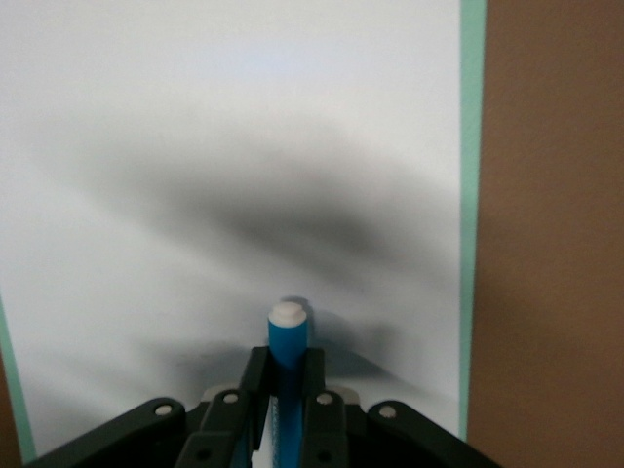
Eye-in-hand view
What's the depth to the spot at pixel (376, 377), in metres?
Approx. 0.177 metres
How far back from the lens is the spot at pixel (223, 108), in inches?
Approx. 6.1 inches
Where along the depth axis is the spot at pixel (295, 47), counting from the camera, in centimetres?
Approx. 15.1 centimetres
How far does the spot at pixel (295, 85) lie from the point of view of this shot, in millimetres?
Approx. 154 millimetres
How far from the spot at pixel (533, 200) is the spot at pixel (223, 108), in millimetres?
Approx. 138 millimetres
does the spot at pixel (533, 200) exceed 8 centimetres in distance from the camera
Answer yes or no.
Yes
